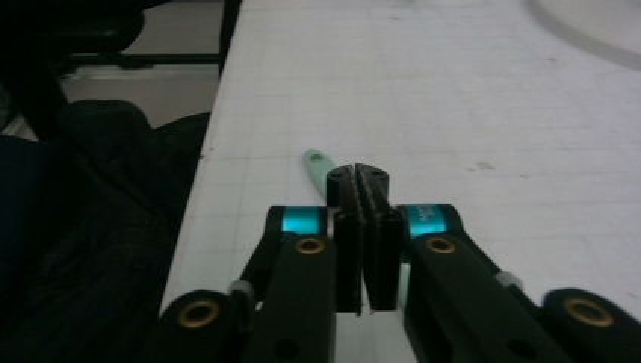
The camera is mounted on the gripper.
[request] The surface at (x=238, y=44): more than 6 inches from the lens or not? Answer yes or no.
[reply] yes
[request] Is the surface at (x=407, y=26) at a shallower depth than the surface at (x=216, y=109)? Answer yes or no.
[reply] no
[request] What's the camera depth reading for the surface at (x=611, y=253)? No need to be exact. Say it as you would aloud.
[reply] six inches
[request] Say which is more distant from the camera: the surface at (x=566, y=321) or the surface at (x=578, y=232).
[reply] the surface at (x=578, y=232)
